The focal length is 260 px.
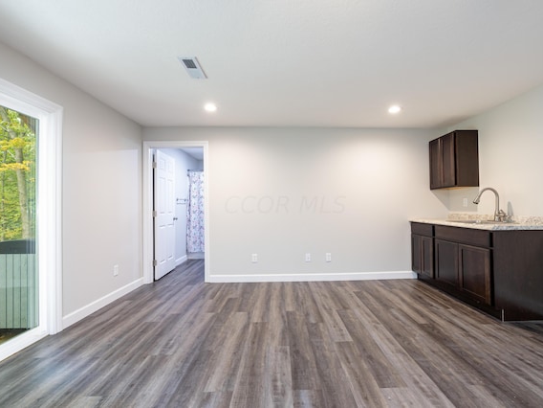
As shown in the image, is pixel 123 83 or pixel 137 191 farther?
pixel 137 191

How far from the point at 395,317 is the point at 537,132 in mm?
2516

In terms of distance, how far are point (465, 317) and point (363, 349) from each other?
1.39m

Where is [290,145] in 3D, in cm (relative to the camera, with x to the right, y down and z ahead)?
(31, -94, 419)

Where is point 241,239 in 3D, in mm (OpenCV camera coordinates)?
(-464, 567, 4156)

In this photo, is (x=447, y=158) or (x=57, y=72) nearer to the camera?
(x=57, y=72)

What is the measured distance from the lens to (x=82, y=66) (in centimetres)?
244

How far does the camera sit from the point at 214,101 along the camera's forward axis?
315 centimetres

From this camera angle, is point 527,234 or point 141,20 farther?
point 527,234

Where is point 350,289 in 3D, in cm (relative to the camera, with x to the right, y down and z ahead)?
(112, 121, 364)

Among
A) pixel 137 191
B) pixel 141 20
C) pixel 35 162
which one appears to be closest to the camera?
pixel 141 20

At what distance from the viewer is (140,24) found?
1867 mm

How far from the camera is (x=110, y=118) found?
3.42 m

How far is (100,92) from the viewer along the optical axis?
9.82 ft

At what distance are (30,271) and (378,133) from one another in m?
4.61

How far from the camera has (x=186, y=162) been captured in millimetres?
6124

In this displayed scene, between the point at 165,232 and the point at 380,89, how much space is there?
3998 mm

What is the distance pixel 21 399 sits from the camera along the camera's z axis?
5.46 ft

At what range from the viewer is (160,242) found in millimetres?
4476

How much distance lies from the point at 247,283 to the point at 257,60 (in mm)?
3035

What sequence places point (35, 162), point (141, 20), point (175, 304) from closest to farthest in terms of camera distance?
point (141, 20) → point (35, 162) → point (175, 304)

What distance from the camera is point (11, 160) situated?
2.31m

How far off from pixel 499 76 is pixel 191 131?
390cm
